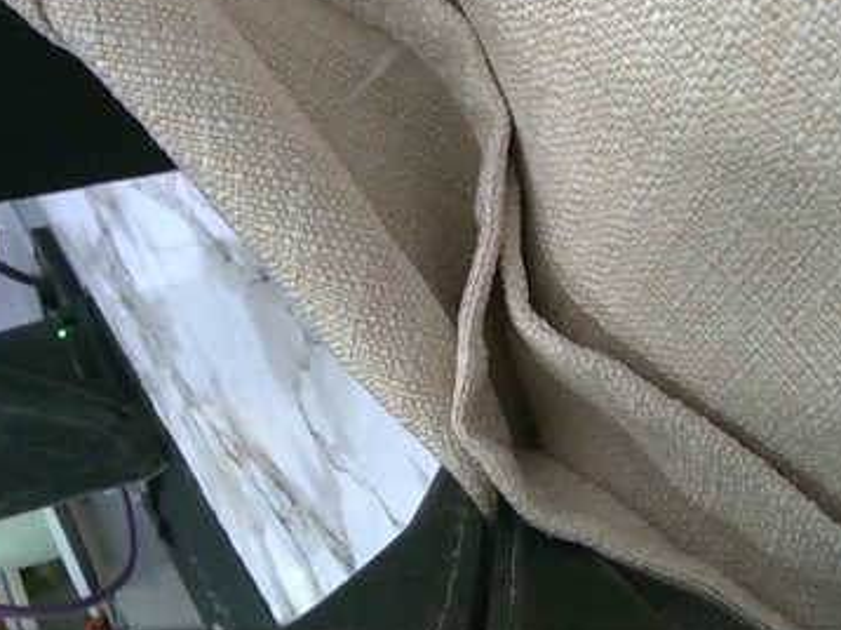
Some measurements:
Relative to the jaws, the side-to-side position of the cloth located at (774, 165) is 3 centimeters right.
